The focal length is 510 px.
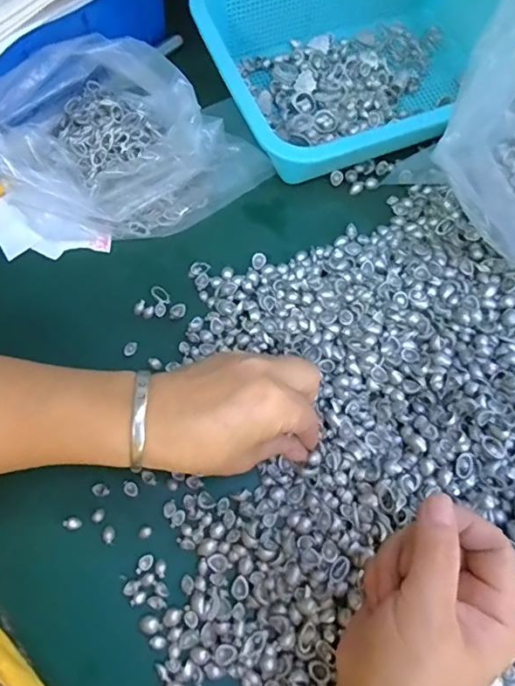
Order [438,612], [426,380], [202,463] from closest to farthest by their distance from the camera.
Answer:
[438,612]
[202,463]
[426,380]

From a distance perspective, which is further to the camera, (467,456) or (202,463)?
(467,456)

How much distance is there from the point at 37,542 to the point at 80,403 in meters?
0.115

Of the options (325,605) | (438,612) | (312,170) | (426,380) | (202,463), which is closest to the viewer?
(438,612)

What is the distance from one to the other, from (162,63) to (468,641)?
0.422m

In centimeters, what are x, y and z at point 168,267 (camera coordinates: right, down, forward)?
(-6.9, -5.8, 38.8)

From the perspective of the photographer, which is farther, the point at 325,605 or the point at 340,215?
the point at 340,215

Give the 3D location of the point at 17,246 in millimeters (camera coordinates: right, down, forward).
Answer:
(-184, -74, 384)

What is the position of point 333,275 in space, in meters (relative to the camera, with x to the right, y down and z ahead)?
(0.056, -0.051, 0.381)

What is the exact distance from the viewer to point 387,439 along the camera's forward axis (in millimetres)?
345

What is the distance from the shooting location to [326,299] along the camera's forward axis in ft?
1.198

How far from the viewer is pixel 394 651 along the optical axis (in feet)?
0.754

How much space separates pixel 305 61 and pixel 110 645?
1.523 feet

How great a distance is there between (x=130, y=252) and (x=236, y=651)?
0.908 feet

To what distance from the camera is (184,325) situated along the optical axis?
0.371 metres

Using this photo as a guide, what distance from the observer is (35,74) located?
0.354m

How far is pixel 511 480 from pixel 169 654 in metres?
0.231

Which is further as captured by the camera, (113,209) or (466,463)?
(113,209)

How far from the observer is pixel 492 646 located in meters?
0.236

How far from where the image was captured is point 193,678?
11.90 inches

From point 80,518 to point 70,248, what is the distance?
0.650 feet

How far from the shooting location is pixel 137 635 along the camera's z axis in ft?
1.016

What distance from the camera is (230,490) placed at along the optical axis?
0.337 metres
